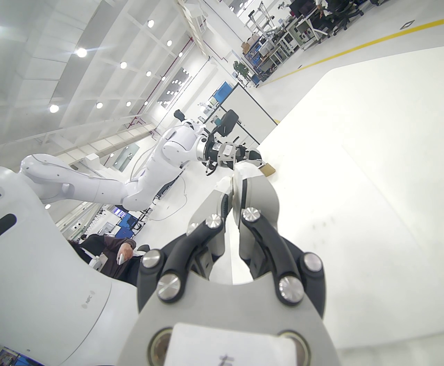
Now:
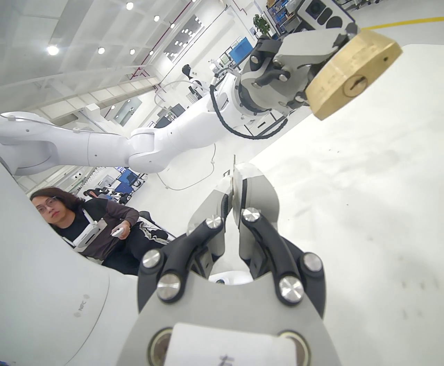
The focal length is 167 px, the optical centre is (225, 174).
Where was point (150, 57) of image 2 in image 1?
[145, 106]
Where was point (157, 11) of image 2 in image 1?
[148, 68]
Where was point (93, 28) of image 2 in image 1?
[91, 87]
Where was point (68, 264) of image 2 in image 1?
[78, 267]
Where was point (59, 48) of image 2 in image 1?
[59, 106]
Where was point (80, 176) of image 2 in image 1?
[80, 226]
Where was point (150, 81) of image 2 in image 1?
[146, 127]
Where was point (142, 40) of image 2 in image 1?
[137, 92]
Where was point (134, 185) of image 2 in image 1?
[134, 228]
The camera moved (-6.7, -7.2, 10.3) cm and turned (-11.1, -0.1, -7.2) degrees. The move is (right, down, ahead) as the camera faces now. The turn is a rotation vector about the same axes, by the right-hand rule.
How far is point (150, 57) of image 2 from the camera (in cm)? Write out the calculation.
In image 1: (145, 106)
Lens distortion: too large to triangulate
Depth ≈ 559.9 cm
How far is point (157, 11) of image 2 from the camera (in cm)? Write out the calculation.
In image 1: (148, 68)
Lens distortion: too large to triangulate
Depth ≈ 440.6 cm
